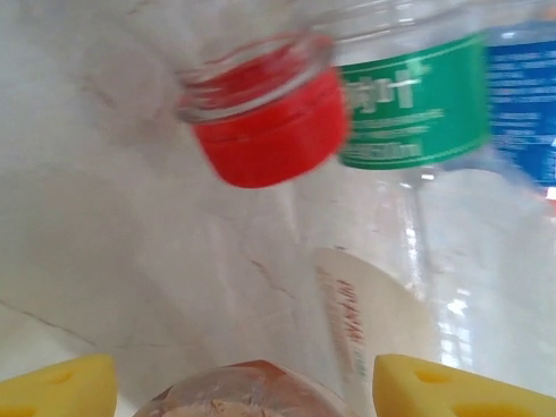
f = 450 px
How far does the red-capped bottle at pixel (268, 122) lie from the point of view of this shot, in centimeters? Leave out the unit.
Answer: 7.5
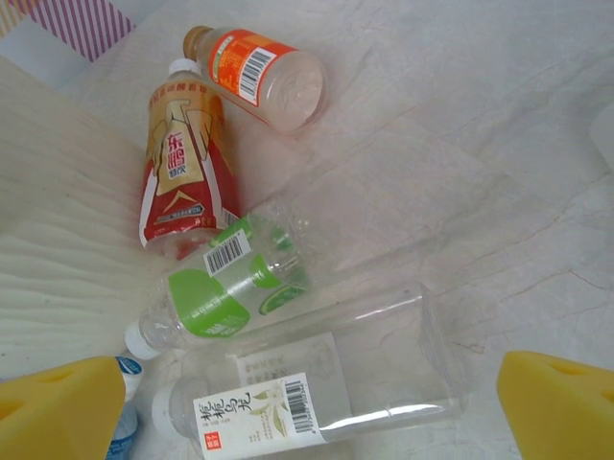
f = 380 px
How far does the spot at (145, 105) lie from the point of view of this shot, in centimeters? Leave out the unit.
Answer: 42.2
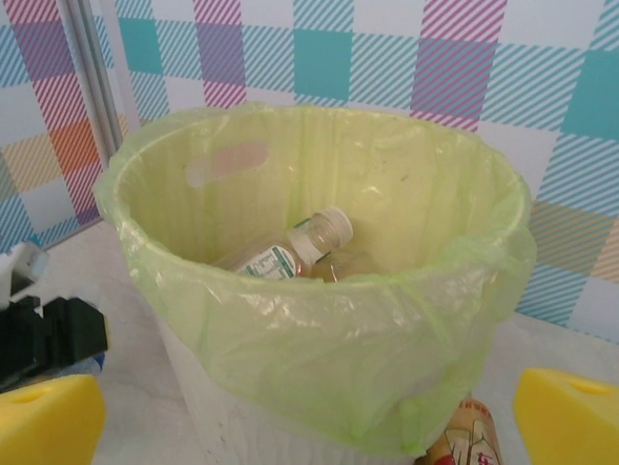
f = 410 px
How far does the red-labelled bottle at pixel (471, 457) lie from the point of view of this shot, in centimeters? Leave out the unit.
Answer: 35.0
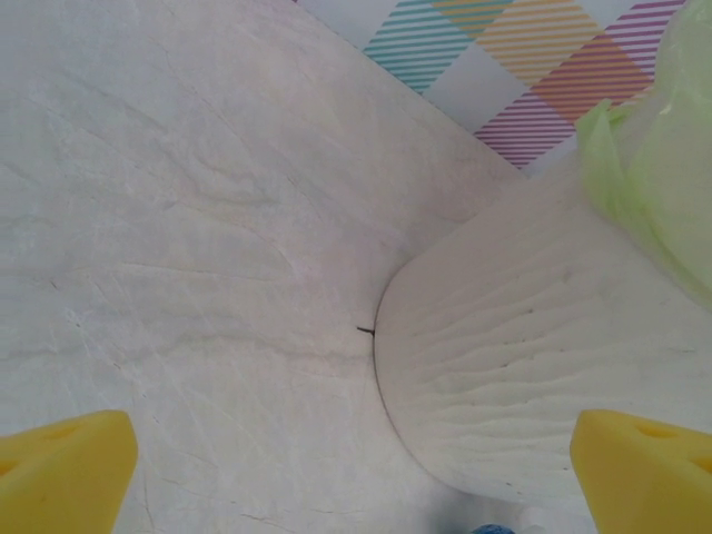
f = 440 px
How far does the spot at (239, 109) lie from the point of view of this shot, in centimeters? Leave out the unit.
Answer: 36.7
